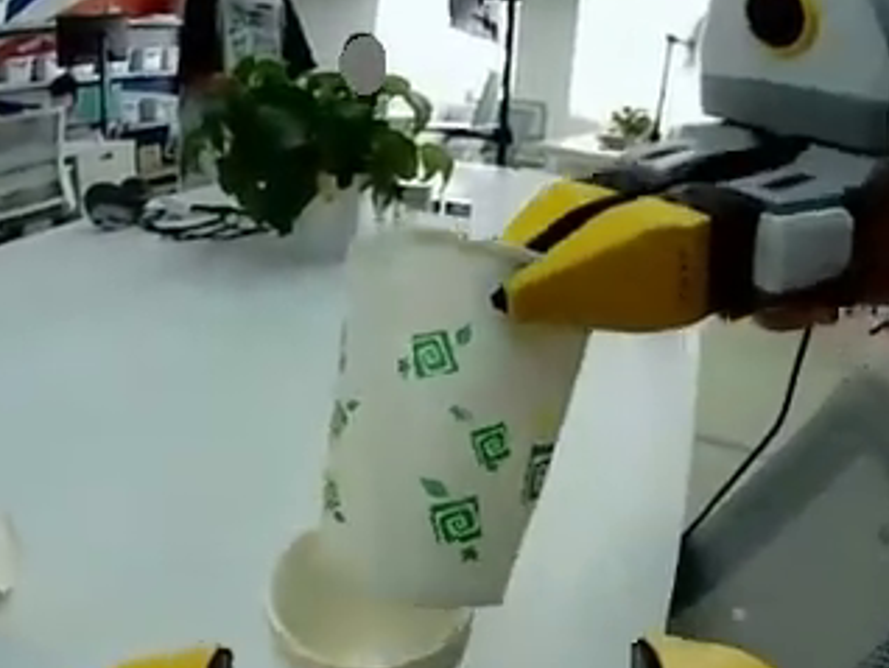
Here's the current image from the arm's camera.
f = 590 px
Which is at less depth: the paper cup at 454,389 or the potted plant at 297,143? paper cup
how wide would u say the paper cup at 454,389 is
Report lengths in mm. 54
